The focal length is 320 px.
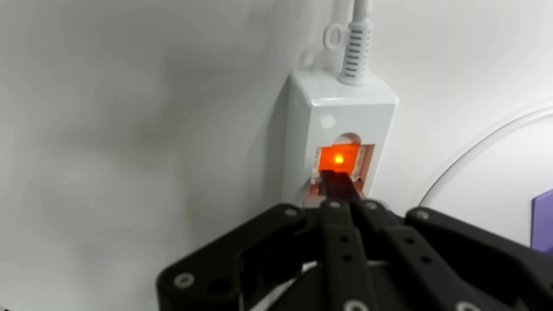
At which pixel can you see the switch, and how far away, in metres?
(339, 157), 0.174 metres

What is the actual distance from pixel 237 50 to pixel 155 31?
0.041 m

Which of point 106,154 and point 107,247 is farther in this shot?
point 107,247

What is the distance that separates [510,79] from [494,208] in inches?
5.27

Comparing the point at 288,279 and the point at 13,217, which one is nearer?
the point at 288,279

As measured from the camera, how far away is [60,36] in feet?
0.491

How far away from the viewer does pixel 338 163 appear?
6.96 inches

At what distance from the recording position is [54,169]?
191 mm

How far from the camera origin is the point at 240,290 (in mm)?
89

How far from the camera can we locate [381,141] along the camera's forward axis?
0.556ft

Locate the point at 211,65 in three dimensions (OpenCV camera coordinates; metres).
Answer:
(-0.035, -0.049, 0.169)

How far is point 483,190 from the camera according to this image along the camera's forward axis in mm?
268

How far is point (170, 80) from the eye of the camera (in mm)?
170

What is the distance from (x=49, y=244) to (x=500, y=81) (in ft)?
1.068

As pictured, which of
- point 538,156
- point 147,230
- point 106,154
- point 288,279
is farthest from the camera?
point 538,156

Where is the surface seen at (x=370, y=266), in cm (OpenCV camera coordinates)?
(2.8, 3.3, 9.5)

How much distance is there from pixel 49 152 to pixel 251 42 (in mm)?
132

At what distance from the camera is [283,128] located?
20.0 cm
